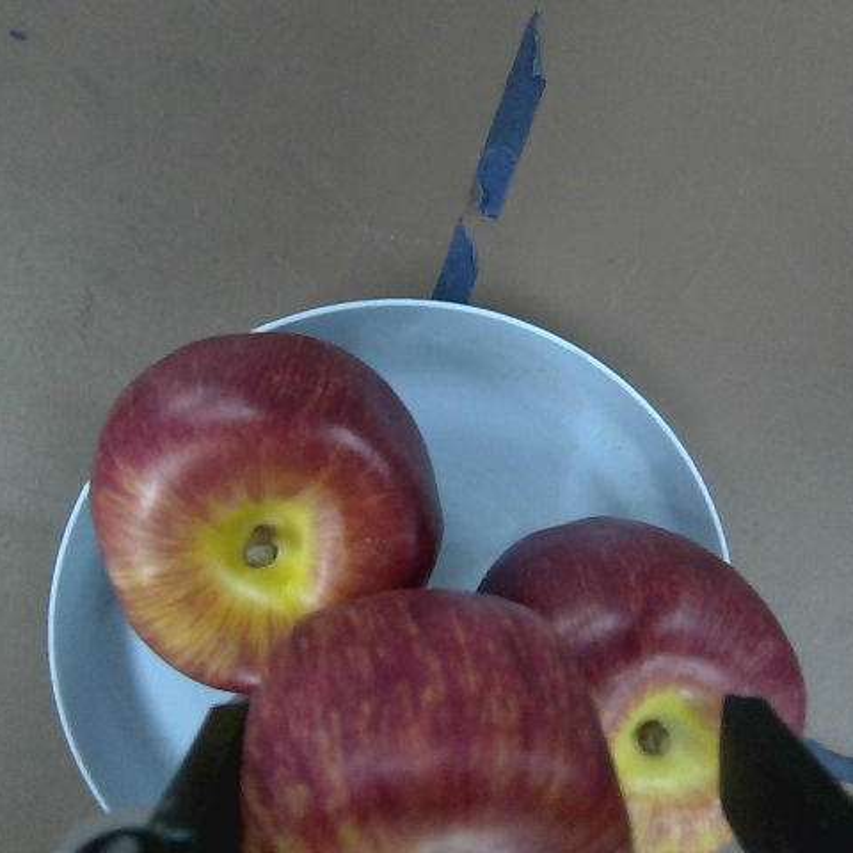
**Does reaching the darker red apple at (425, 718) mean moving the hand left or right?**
Looks like left.

